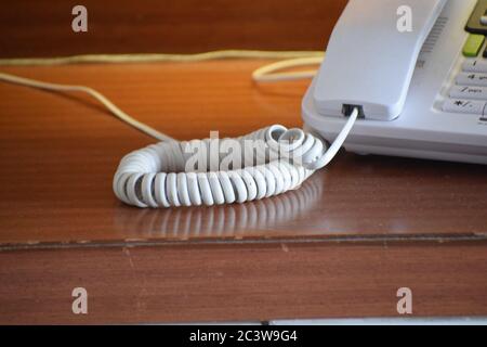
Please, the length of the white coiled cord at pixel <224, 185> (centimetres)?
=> 16.0 centimeters.
